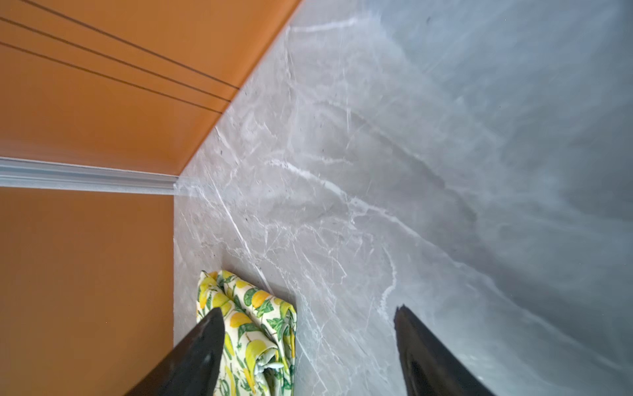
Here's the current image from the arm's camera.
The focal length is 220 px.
1. What lateral offset separates the cloth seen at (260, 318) from the gripper's fingertips? Tell me briefly.
Should be 49mm left.
